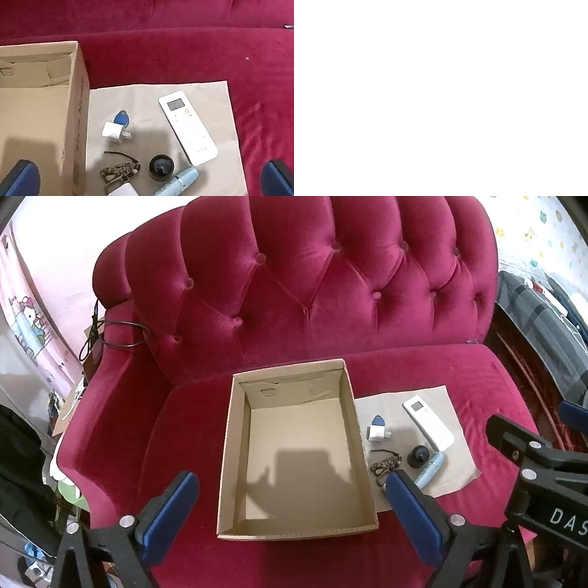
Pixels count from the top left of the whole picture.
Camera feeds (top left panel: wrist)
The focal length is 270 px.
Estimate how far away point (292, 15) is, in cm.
60.3
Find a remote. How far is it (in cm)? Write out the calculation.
Position in the image: (188, 127)
Opposite edges: (174, 134), (201, 120)
Apparent size = √((201 − 174)² + (134 − 120)²) = 30 px
True size ≈ 5.1 cm
Depth = focal length × true size / apparent size = 270 × 5.1 / 30 = 45.9 cm
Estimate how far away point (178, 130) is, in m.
0.44
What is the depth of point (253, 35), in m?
0.59
